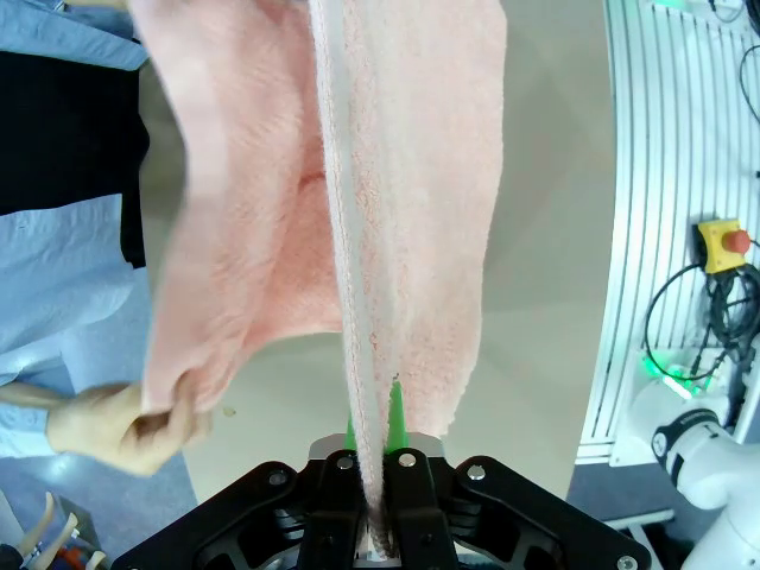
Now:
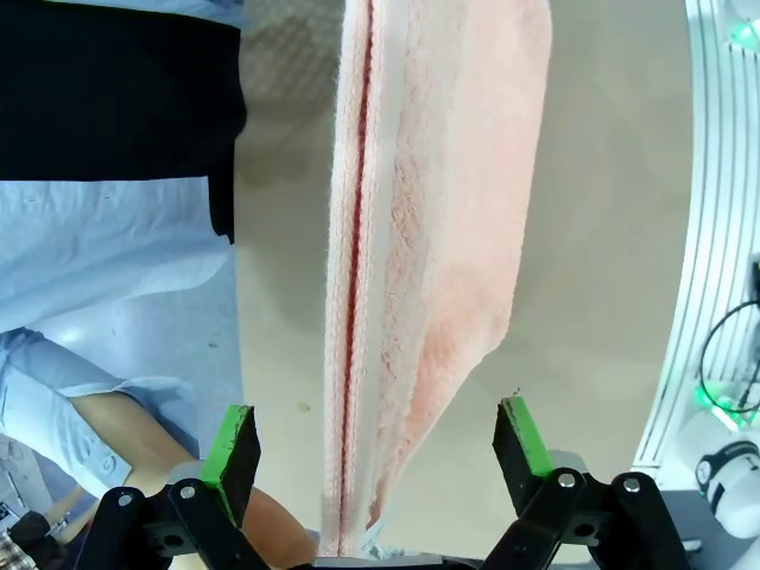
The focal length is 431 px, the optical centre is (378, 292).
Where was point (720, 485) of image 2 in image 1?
[678, 456]
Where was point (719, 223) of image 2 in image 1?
[651, 187]
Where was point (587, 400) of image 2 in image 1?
[520, 381]
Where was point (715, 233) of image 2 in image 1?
[648, 197]
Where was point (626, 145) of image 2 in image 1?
[537, 109]
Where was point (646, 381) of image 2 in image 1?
[583, 356]
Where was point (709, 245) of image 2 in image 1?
[642, 209]
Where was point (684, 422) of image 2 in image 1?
[634, 394]
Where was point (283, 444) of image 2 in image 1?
[215, 452]
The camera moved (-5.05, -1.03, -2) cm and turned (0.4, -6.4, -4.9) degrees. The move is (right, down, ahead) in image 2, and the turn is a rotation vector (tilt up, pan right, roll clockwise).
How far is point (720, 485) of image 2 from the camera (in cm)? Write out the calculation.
Match in image 1: (678, 456)
Lens distortion: too large to triangulate
Depth by eye: about 46.0 cm
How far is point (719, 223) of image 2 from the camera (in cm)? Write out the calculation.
Match in image 1: (651, 187)
Lens distortion: too large to triangulate
Depth by eye: about 53.8 cm
